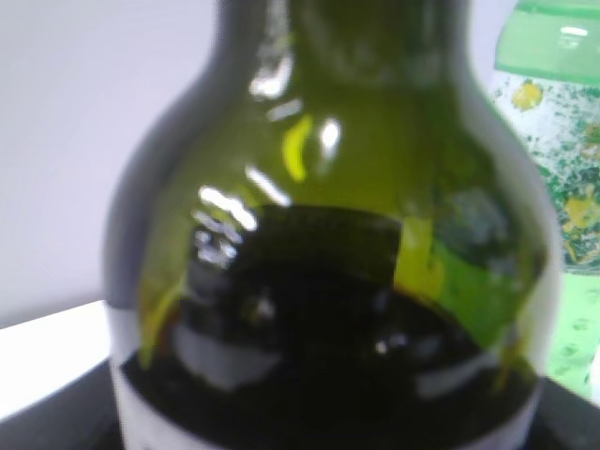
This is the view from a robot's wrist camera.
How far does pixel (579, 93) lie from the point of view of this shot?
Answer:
132mm or so.
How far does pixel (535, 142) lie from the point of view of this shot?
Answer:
144mm or so.
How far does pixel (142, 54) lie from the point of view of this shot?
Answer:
243mm or so.
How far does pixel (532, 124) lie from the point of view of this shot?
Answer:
143mm or so.
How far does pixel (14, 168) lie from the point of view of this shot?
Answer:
232mm or so.
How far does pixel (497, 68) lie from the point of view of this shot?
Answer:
157mm or so.
